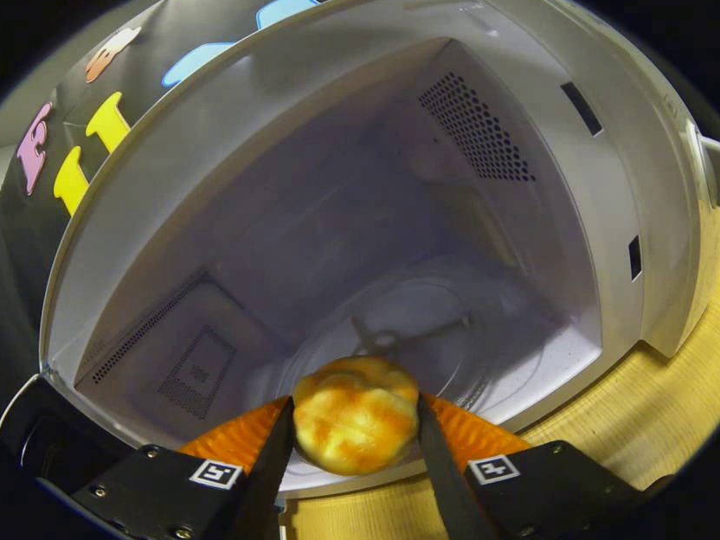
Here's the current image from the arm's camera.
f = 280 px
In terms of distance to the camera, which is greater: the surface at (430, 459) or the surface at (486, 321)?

surface at (486, 321)

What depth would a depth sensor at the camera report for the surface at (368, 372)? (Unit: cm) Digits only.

12.9

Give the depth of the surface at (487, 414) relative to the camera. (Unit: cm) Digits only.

11.5

